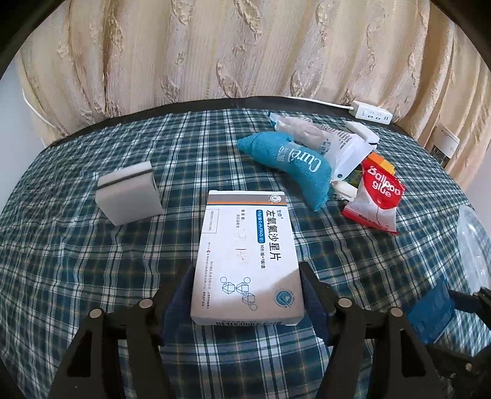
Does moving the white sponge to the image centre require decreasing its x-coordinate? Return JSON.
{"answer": "no"}
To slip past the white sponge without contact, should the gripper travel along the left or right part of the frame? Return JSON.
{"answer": "right"}
